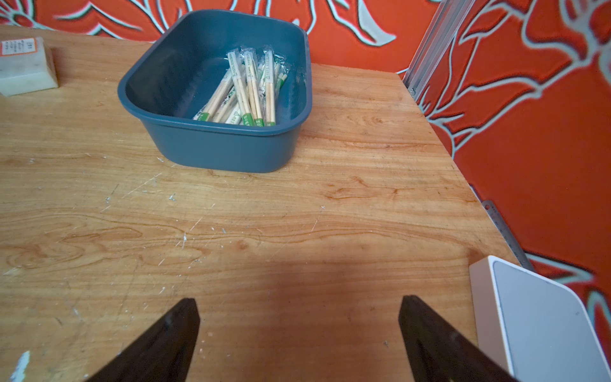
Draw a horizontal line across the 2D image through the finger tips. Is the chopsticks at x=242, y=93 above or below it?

above

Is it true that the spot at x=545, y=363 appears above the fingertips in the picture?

no

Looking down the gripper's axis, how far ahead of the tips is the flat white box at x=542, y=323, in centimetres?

3.5 centimetres

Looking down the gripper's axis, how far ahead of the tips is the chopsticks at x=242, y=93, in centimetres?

24.8 centimetres

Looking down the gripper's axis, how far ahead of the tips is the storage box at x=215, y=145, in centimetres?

12.5 centimetres

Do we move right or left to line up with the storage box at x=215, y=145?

left

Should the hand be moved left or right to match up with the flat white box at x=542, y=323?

right

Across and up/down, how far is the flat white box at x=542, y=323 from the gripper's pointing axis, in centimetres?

17.3 centimetres right, 6.3 centimetres down

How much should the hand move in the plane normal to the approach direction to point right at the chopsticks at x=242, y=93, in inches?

3.1 inches left, 2.5 inches up

